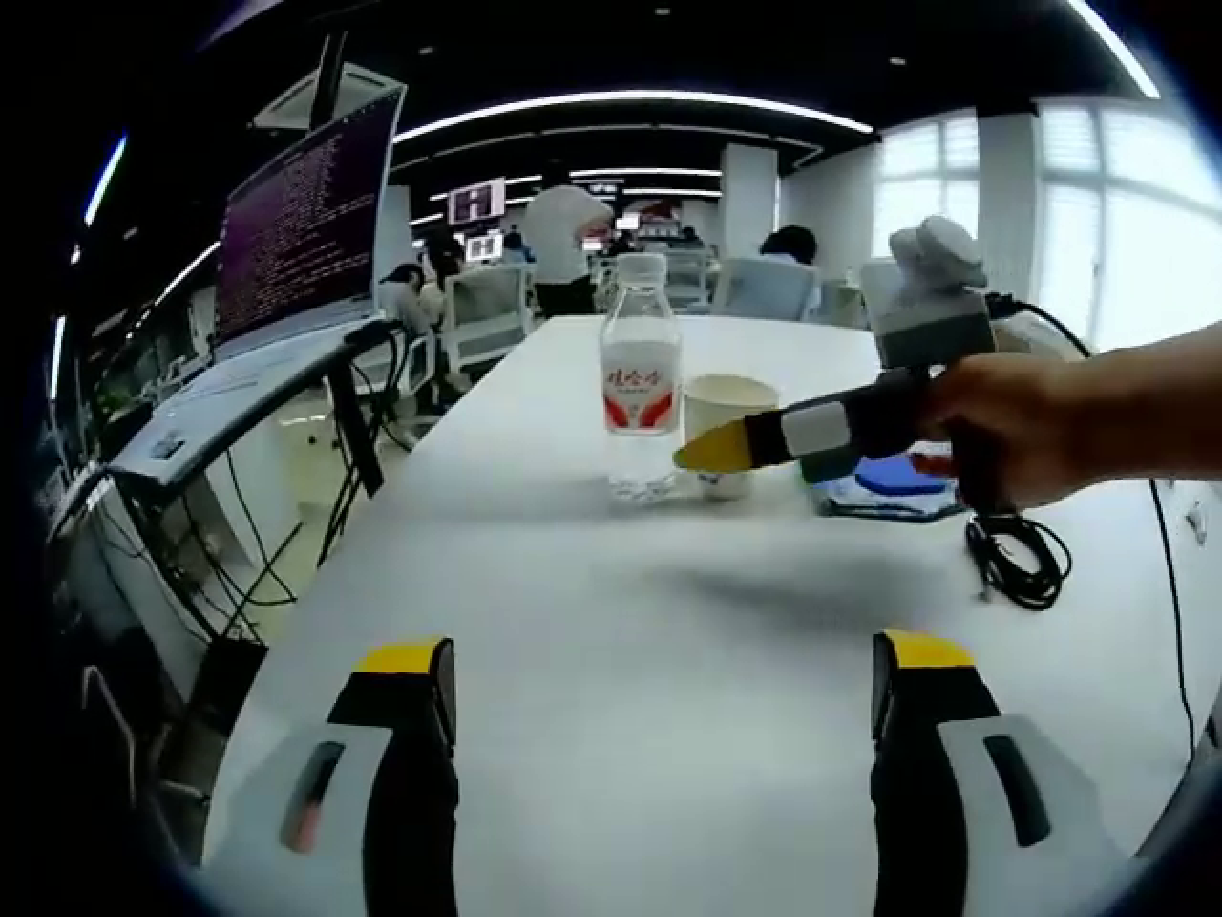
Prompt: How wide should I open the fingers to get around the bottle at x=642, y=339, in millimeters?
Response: About 49 millimeters

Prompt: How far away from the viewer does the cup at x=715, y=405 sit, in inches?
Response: About 10.4 inches

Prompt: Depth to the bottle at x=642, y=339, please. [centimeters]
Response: About 24.0 centimeters

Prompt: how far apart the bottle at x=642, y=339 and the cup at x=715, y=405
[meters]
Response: About 0.066 meters

